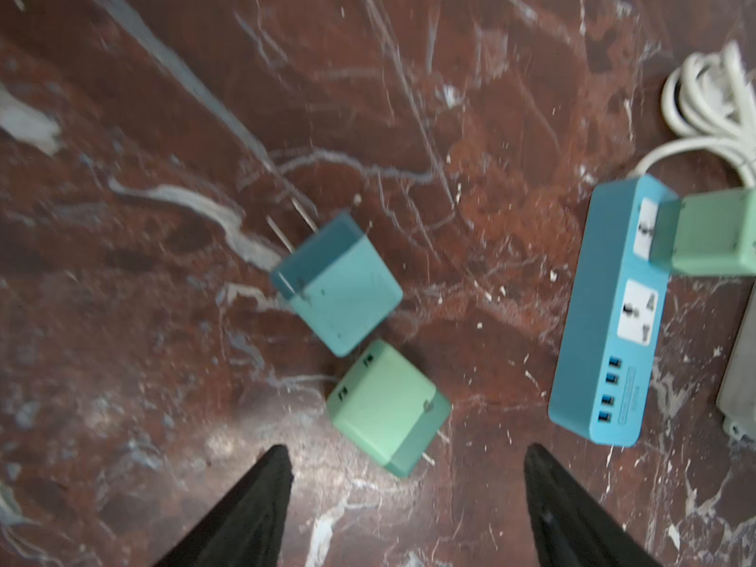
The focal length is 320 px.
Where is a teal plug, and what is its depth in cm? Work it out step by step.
Location: (338, 284)
Edges: (288, 302), (365, 234)
Apparent size = √((365 - 288)² + (302 - 234)²) = 103 px
True size ≈ 4.0 cm
Distance = focal length × true size / apparent size = 320 × 4.0 / 103 = 12.4 cm
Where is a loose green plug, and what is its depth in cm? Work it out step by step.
Location: (388, 407)
Edges: (345, 372), (430, 442)
Apparent size = √((430 - 345)² + (442 - 372)²) = 110 px
True size ≈ 5.1 cm
Distance = focal length × true size / apparent size = 320 × 5.1 / 110 = 14.8 cm
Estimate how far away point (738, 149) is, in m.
0.254
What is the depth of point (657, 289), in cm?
21.0
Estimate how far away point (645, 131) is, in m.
0.247
